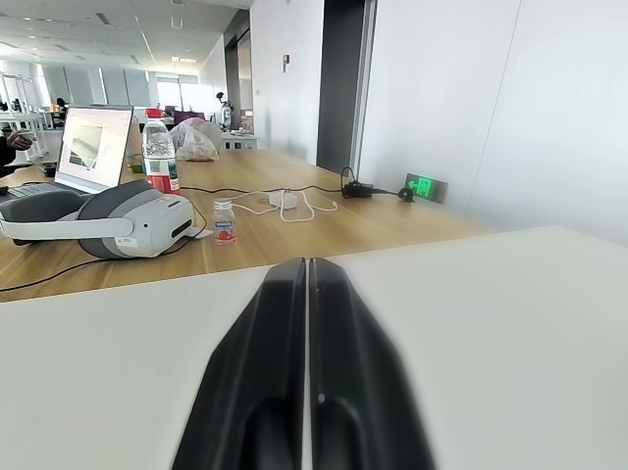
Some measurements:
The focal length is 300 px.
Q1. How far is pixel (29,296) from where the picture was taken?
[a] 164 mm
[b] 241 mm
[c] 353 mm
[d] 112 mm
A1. [c] 353 mm

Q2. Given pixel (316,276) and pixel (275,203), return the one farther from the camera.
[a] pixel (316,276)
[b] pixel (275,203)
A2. [b] pixel (275,203)

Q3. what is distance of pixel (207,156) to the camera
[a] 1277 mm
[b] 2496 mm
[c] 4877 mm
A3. [a] 1277 mm

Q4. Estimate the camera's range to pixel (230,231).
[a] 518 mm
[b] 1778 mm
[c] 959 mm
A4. [a] 518 mm

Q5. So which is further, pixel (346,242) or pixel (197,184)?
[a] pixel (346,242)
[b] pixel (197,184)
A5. [b] pixel (197,184)

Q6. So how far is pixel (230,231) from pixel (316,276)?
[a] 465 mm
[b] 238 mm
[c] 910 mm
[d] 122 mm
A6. [a] 465 mm

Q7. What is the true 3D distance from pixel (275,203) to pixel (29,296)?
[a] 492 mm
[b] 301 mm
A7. [a] 492 mm

